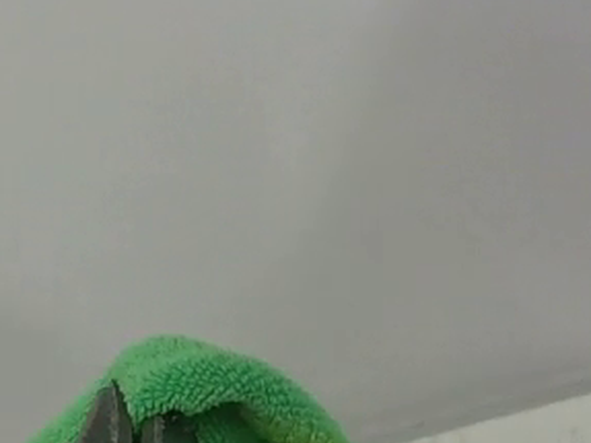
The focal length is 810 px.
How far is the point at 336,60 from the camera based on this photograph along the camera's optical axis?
0.540m

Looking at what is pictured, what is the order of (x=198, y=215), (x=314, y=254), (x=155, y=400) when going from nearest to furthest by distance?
(x=155, y=400) < (x=198, y=215) < (x=314, y=254)

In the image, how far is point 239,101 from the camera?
54.3 cm

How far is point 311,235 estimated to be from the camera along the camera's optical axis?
61.8 centimetres

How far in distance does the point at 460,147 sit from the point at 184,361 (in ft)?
1.598

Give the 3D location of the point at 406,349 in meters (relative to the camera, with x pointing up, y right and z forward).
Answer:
(-0.109, 0.093, 0.705)

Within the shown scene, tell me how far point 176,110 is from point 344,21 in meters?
0.120

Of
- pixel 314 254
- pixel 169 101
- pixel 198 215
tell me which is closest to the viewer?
pixel 169 101

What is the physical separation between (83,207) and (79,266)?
55mm

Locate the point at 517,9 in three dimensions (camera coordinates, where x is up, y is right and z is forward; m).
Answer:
(0.129, 0.133, 0.541)

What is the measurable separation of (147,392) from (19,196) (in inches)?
18.27

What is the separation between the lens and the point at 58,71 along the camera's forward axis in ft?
1.667

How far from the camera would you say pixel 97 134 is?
538 millimetres

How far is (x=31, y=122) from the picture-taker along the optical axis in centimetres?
52.5

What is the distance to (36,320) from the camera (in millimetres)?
622

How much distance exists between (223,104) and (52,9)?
0.126 m

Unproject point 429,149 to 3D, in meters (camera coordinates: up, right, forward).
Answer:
(0.049, 0.090, 0.591)

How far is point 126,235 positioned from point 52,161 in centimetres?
8.1

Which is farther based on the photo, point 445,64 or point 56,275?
point 56,275

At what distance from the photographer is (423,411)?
0.754m

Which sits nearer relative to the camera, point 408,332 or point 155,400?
point 155,400

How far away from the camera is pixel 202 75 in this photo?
0.528 metres

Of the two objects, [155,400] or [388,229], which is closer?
[155,400]
